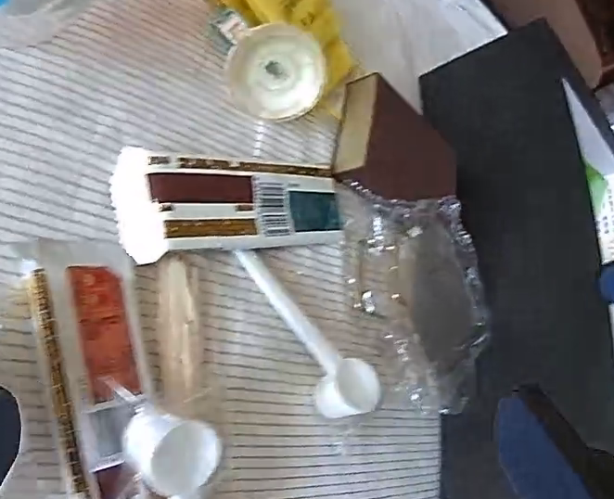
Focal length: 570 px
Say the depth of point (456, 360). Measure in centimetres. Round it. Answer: 32 centimetres
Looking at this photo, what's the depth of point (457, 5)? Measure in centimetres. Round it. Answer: 55 centimetres
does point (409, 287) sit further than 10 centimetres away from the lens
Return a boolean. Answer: true
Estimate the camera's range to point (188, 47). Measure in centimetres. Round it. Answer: 26 centimetres
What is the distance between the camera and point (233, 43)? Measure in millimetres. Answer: 265 millimetres
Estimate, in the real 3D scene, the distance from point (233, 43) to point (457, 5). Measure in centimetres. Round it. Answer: 37 centimetres
